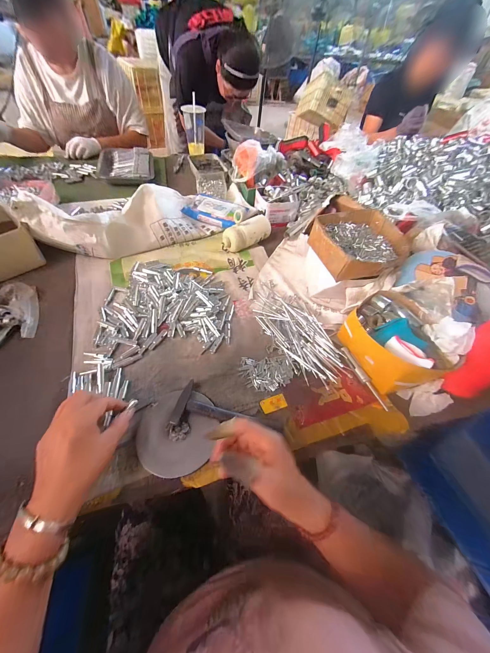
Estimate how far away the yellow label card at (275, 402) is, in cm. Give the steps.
Opposite edges: (260, 409), (285, 399)
True size parallel to the image plane ≈ 4.7 cm
Size in pixels = √((285 - 260)² + (409 - 399)²) = 27 px
Focal length ≈ 240 px
Depth = focal length × true size / size in pixels = 240 × 4.7 / 27 = 41.8 cm
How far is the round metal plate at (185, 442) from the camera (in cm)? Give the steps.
Opposite edges: (176, 391), (176, 479)
True size parallel to the image plane ≈ 13.9 cm
Size in pixels = 479 - 391 = 88 px
Depth = focal length × true size / size in pixels = 240 × 13.9 / 88 = 37.9 cm
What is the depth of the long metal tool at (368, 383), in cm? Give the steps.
Opposite edges: (341, 348), (388, 411)
True size parallel to the image plane ≈ 15.0 cm
Size in pixels = √((388 - 341)² + (411 - 348)²) = 79 px
Depth = focal length × true size / size in pixels = 240 × 15.0 / 79 = 45.6 cm
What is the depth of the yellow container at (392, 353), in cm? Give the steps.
Opposite edges: (367, 298), (417, 385)
True size parallel to the image plane ≈ 19.2 cm
Size in pixels = √((417 - 367)² + (385 - 298)²) = 100 px
Depth = focal length × true size / size in pixels = 240 × 19.2 / 100 = 46.1 cm
